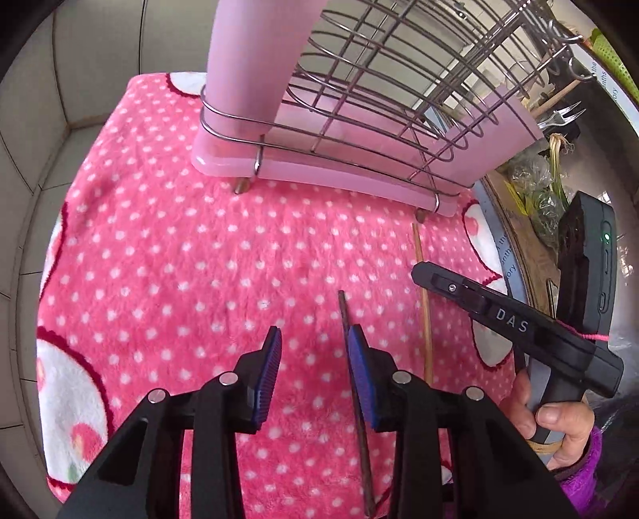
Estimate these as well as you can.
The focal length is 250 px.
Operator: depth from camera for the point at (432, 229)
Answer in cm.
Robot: 26.0
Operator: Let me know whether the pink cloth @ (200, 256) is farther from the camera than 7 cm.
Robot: Yes
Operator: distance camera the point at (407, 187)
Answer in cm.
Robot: 20.7
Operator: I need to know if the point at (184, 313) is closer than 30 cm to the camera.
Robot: Yes
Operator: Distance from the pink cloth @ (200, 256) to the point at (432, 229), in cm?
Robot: 24.1
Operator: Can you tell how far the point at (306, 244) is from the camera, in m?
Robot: 0.188
